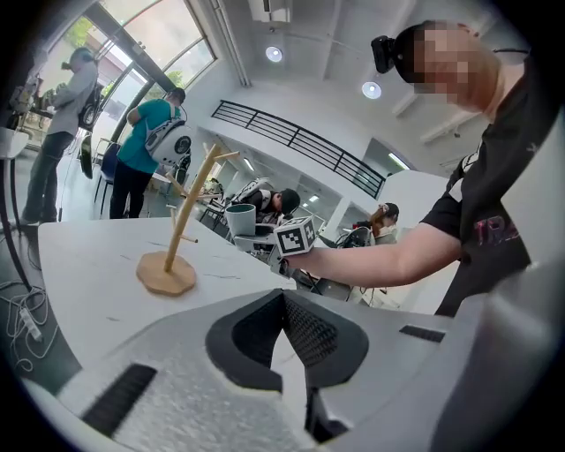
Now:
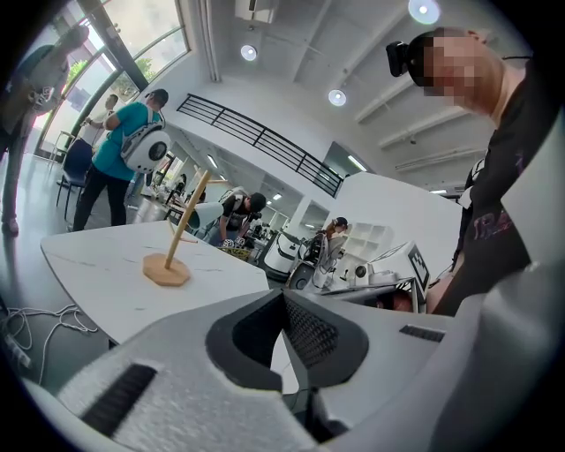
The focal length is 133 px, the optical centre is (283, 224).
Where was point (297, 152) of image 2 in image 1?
[334, 150]
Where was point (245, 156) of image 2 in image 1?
[281, 157]
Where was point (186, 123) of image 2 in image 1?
[221, 127]
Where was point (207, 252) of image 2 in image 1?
[226, 253]
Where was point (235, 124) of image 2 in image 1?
[269, 125]
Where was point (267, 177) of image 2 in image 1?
[302, 177]
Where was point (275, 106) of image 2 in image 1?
[308, 105]
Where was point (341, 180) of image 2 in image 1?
[382, 179]
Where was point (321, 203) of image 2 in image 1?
[361, 205]
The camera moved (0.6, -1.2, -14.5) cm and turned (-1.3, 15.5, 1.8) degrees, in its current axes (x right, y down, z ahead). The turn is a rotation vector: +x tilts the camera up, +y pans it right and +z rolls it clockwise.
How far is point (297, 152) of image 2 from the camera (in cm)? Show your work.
Same point in image 1: (334, 150)
Lens distortion: too large to triangulate
Estimated depth ≈ 369.1 cm
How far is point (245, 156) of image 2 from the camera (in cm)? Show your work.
Same point in image 1: (281, 157)
Lens distortion: too large to triangulate
Estimated depth ≈ 344.6 cm
